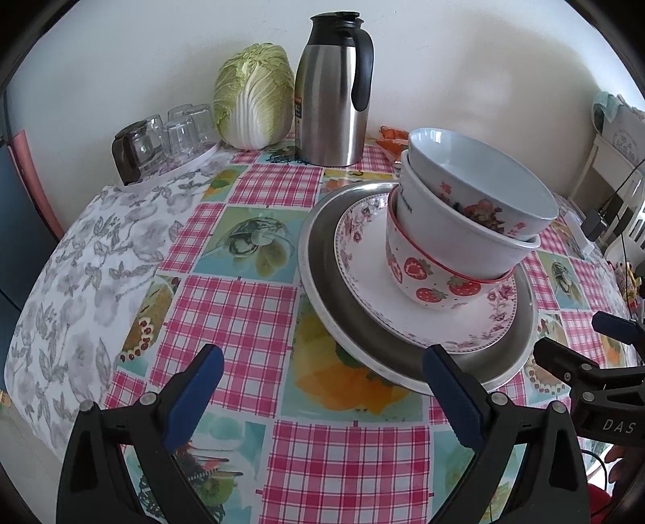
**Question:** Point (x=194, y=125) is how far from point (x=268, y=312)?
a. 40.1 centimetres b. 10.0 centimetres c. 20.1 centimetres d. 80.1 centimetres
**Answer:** a. 40.1 centimetres

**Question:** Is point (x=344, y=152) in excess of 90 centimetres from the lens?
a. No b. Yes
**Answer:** a. No

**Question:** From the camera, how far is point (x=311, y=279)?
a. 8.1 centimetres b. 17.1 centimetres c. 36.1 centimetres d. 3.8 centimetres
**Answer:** b. 17.1 centimetres

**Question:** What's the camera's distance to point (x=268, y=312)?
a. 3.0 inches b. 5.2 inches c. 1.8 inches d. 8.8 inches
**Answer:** d. 8.8 inches

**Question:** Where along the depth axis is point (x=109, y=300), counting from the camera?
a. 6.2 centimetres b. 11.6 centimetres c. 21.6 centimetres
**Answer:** c. 21.6 centimetres

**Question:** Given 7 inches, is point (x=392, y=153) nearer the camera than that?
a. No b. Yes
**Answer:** a. No

